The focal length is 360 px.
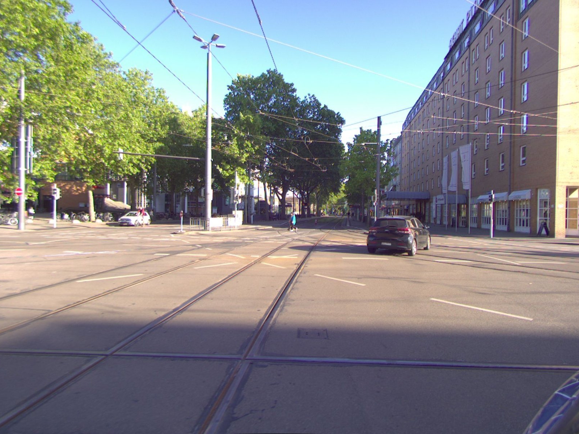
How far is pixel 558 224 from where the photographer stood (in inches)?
1099

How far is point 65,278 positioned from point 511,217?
1488 inches

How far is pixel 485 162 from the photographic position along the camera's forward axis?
136ft

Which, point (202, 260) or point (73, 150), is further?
point (73, 150)

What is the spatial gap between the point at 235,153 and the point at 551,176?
89.6 feet

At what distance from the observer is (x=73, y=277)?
7.16 meters

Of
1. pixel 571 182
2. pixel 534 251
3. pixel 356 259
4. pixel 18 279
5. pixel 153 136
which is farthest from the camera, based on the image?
pixel 153 136

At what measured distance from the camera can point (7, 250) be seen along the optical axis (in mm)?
11316

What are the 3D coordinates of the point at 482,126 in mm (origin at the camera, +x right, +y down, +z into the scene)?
(22402, -10104, 42451)

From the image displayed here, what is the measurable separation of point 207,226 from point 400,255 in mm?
17985

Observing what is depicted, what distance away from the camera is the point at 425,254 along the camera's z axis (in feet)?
41.8

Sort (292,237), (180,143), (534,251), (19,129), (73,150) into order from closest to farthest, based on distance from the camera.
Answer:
(534,251) < (292,237) < (19,129) < (73,150) < (180,143)

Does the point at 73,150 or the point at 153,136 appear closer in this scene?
the point at 73,150

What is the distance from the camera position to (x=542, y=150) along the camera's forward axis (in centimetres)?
3013

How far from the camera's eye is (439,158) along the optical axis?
199ft

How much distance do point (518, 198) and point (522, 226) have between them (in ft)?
8.60

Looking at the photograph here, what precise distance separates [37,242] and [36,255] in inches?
190

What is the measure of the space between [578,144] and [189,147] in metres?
47.7

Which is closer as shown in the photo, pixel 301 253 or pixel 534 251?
pixel 301 253

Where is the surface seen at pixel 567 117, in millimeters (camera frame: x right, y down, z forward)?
(20881, -7176, 27654)

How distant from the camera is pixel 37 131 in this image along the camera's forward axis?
1173 inches

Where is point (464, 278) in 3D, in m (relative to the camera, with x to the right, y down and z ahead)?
(3.96, 1.34, 8.31)

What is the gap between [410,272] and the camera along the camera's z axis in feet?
29.1
